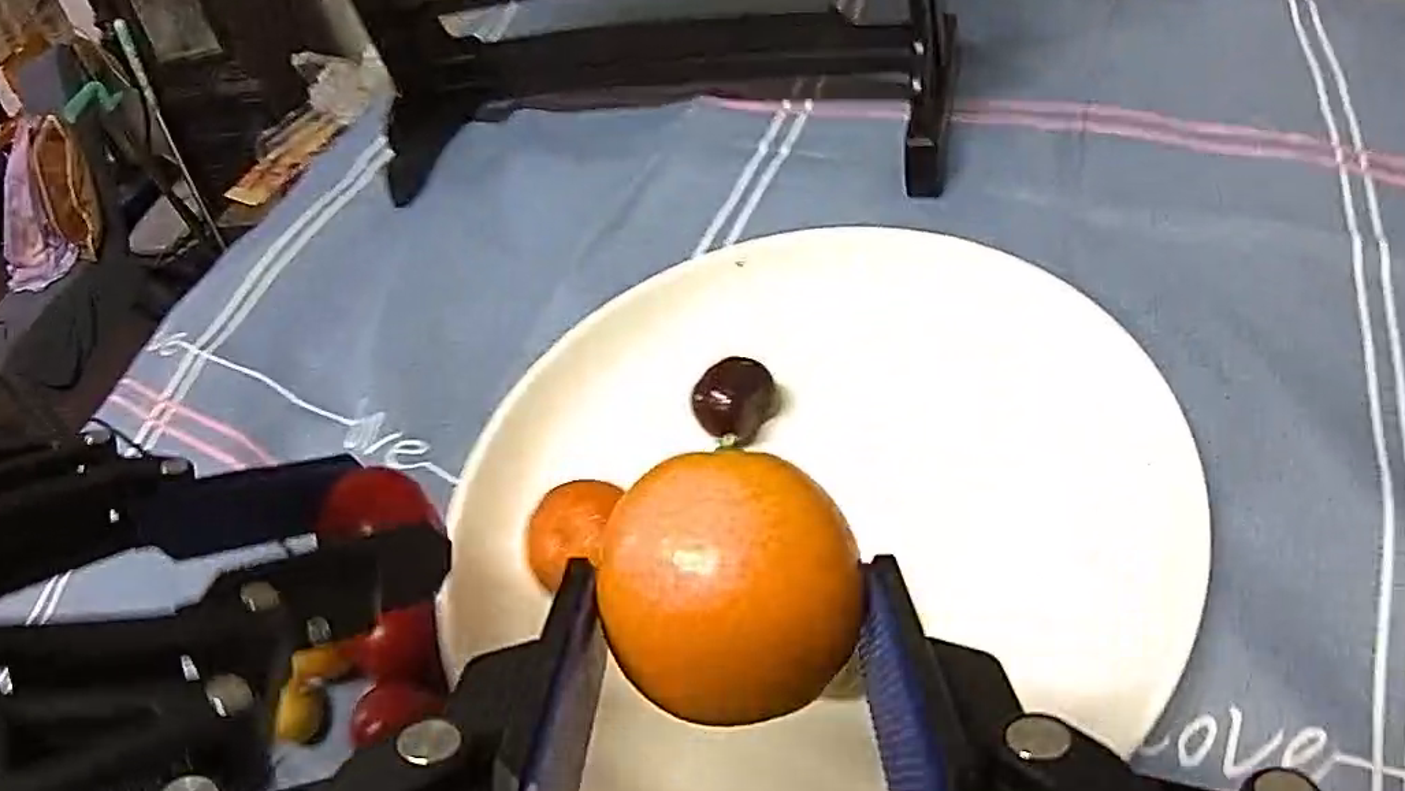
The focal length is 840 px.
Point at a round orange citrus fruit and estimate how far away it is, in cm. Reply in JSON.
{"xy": [732, 587], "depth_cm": 10.2}
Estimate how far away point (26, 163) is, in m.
1.422
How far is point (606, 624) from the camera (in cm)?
11.1
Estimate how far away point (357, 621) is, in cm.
14.1
